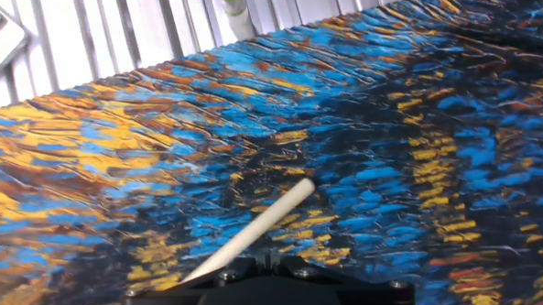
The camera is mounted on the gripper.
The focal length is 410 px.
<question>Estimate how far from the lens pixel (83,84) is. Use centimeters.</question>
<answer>39.0 cm.</answer>
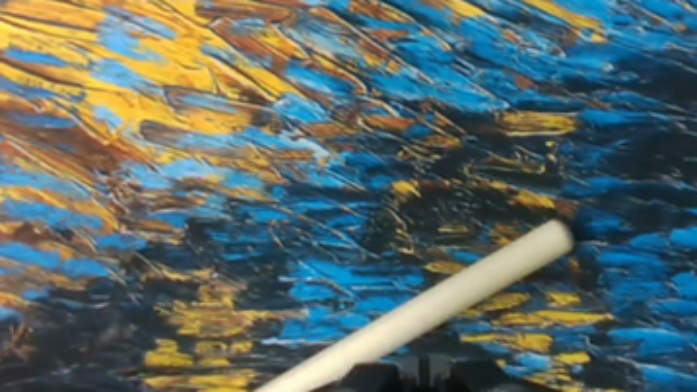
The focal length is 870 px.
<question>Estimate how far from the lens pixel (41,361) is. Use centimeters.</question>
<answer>39.6 cm.</answer>
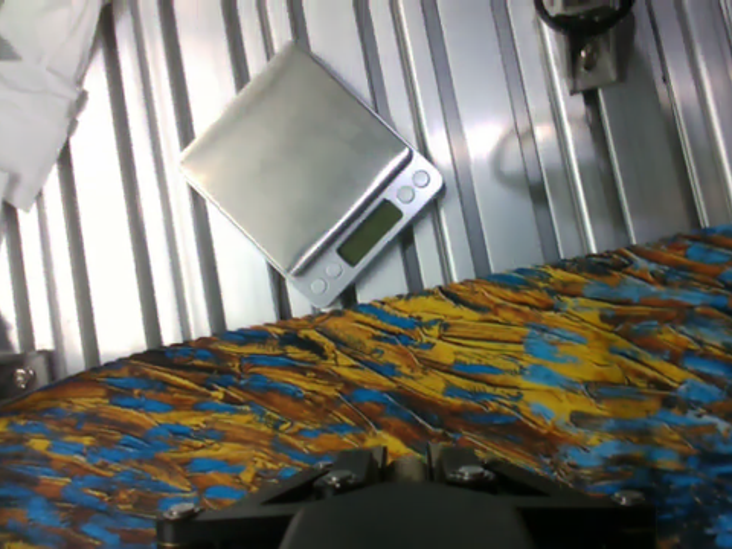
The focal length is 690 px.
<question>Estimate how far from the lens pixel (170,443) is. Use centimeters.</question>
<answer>40.9 cm.</answer>
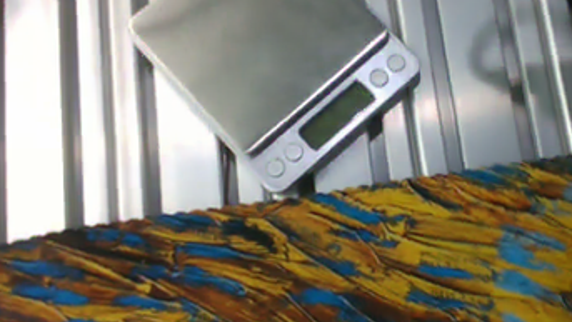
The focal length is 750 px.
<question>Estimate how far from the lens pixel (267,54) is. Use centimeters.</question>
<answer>39.5 cm.</answer>
